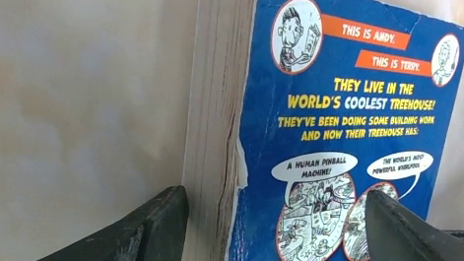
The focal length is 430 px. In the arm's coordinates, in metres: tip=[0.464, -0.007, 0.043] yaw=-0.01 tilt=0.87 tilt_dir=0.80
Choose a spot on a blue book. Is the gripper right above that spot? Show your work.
Blue book: pixel (326, 80)
Spot straight below the gripper: (274, 202)
Offset right in the picture ≈ 0.016 m
Offset up in the picture ≈ 0.042 m
Picture right, in the arm's axes = (cos(yaw), sin(yaw)) = (cos(-0.01), sin(-0.01)) = (1.000, -0.010)
Picture up, in the arm's axes = (-sin(yaw), cos(yaw)) = (0.010, 1.000)
Move = offset right × picture right + offset up × picture up = 0.016 × (1.000, -0.010) + 0.042 × (0.010, 1.000) = (0.016, 0.042) m
Target = tip + move = (0.464, -0.007) + (0.016, 0.042) = (0.480, 0.035) m
Length of the move = √(0.016² + 0.042²) = 0.045 m
Lined up (within 0.02 m)? 0.045 ≥ 0.02, so no
